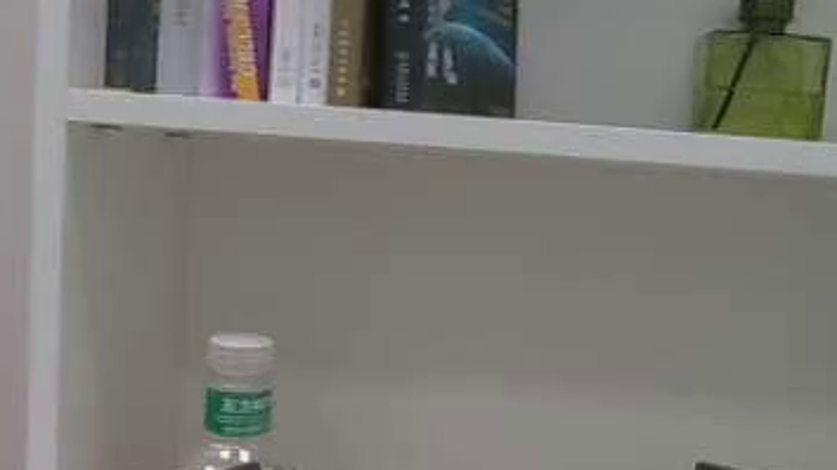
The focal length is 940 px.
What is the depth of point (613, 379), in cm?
75.7
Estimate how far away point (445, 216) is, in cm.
74.7
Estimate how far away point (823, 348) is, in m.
0.748
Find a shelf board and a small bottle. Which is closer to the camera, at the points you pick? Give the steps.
Shelf board: at (93, 107), depth ≈ 51.3 cm
Small bottle: at (762, 83), depth ≈ 68.9 cm
Comparison: 51.3 < 68.9
Answer: shelf board
